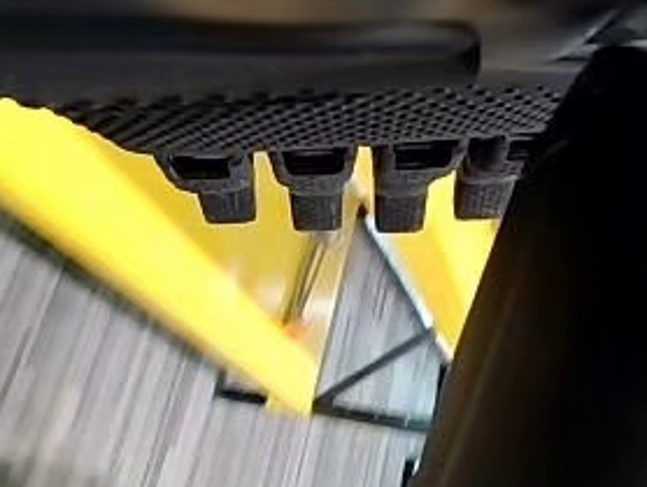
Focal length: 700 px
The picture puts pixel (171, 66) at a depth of 6.5 cm.
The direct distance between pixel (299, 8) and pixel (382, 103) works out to 2.8 cm.
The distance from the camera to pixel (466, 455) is 7.2 cm.
